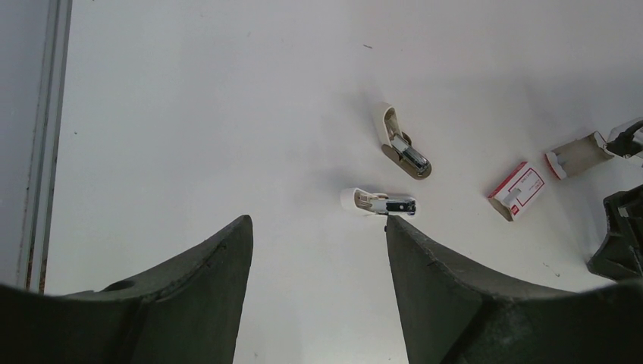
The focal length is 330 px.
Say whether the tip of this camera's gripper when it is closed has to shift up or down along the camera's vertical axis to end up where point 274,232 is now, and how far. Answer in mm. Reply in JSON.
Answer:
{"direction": "down", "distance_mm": 38}

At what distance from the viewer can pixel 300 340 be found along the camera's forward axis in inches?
13.94

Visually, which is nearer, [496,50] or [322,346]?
[322,346]

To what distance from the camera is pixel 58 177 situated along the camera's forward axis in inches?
15.18

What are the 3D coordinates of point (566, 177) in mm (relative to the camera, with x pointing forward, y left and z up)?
(404, -302, 9)

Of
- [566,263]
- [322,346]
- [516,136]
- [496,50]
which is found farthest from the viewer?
[496,50]

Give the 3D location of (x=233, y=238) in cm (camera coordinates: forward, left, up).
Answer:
(11.5, 3.2, -1.9)

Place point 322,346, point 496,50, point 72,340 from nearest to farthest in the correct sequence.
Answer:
point 72,340, point 322,346, point 496,50

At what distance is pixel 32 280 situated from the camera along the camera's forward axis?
14.33 inches

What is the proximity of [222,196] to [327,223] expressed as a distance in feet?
0.42

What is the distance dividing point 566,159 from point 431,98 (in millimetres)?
184

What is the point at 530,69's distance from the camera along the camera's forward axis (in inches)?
17.20

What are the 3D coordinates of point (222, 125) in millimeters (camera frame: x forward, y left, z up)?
(406, 126, 74)

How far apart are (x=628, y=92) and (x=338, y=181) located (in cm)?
40.9

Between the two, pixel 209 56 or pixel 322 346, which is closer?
pixel 322 346

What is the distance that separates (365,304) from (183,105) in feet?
1.08

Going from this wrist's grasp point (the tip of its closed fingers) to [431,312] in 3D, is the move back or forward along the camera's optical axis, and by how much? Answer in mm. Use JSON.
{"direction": "back", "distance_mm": 62}

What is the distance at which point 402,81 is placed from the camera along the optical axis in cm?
42.7

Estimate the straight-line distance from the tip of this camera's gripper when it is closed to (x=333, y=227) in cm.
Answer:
23.6

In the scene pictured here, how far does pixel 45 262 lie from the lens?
0.37 m

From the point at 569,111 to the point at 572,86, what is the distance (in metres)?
0.04

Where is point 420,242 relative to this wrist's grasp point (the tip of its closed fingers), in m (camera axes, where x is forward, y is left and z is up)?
(-0.042, -0.034, -0.002)

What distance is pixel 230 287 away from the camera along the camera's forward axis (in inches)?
4.35

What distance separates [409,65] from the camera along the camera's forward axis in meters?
0.43

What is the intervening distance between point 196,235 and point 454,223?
0.991 feet

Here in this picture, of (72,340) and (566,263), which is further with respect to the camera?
(566,263)

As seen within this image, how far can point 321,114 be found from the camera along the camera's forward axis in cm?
41.3
